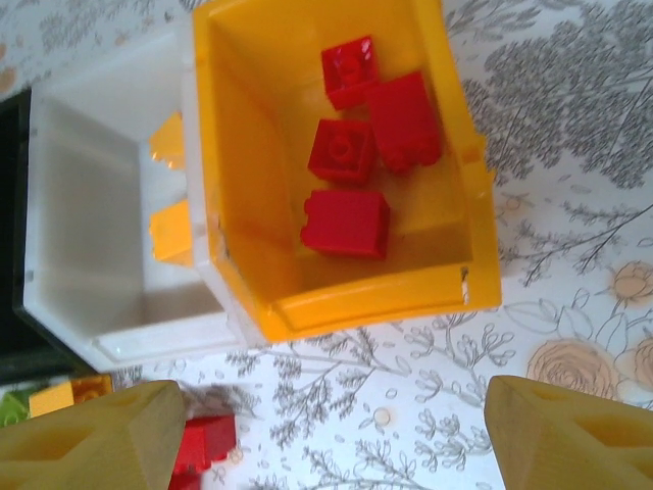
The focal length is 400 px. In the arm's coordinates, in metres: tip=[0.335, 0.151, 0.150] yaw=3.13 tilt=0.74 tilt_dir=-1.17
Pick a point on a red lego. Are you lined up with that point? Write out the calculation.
Red lego: pixel (348, 219)
Where the gripper would land if lowered straight down: (418, 362)
Offset right in the picture ≈ -0.025 m
Offset up in the picture ≈ 0.074 m
Picture right, in the arm's axes = (cos(yaw), sin(yaw)) = (cos(3.13), sin(3.13)) = (-1.000, 0.012)
Picture up, in the arm's axes = (-sin(yaw), cos(yaw)) = (-0.012, -1.000)
Move = offset right × picture right + offset up × picture up = -0.025 × (-1.000, 0.012) + 0.074 × (-0.012, -1.000) = (0.024, -0.074) m
New position = tip + move = (0.335, 0.151) + (0.024, -0.074) = (0.359, 0.077) m
Length of the move = √(0.024² + (-0.074)²) = 0.078 m
Lined up (within 0.02 m)? 0.078 ≥ 0.02, so no
